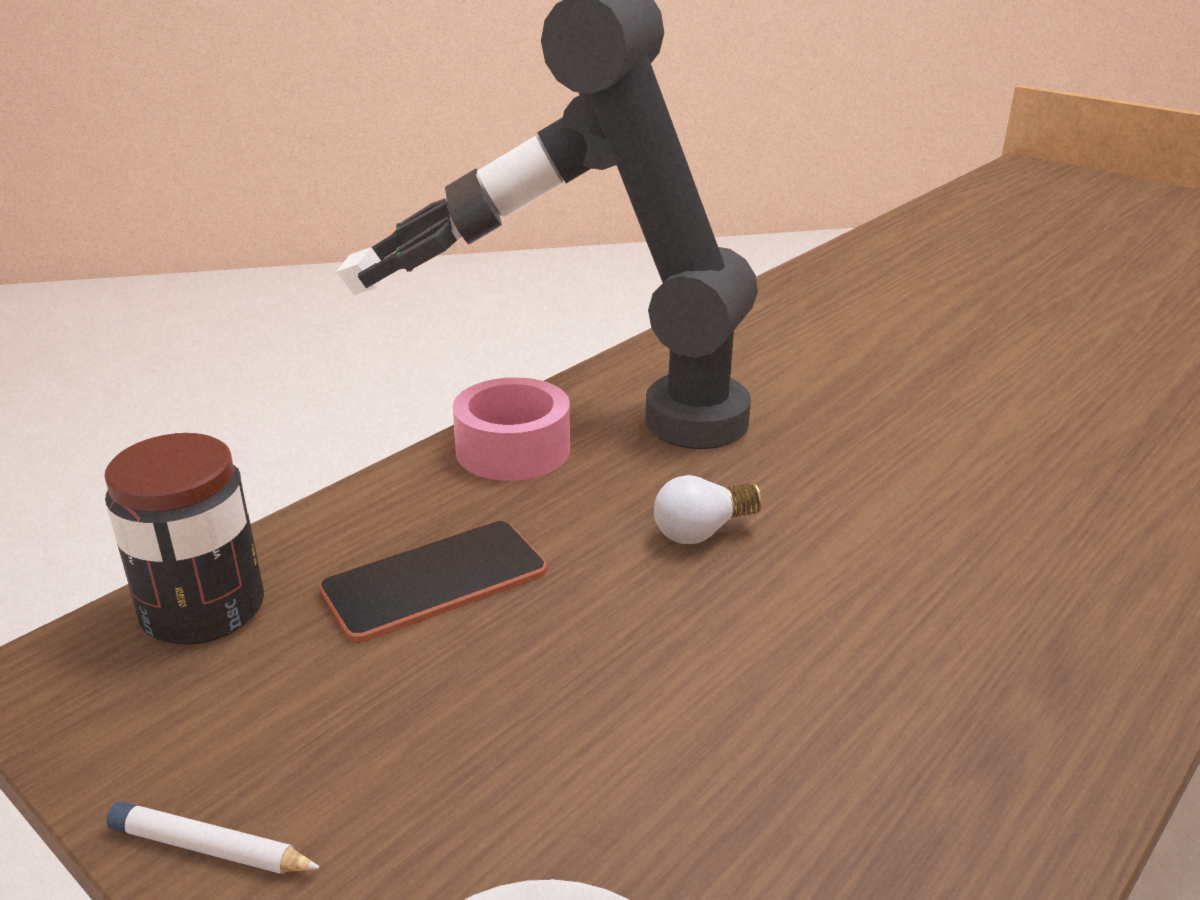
[request] What is the depth value of the marker near 207,838?
a) 29.9 centimeters b) 59.2 centimeters
[reply] b
[request] Estimate the true distance between pixel 890,431 and the cube near 356,267.
a) 103.2 centimeters b) 54.9 centimeters
[reply] b
[request] Could you work out the distance between the phone near 430,580 and the jar near 184,537?
a) 10.2 centimeters b) 18.0 centimeters c) 32.0 centimeters
[reply] b
[request] The cube near 356,267 and the jar near 184,537: which one is nearer to the camera?
a) the cube b) the jar
[reply] b
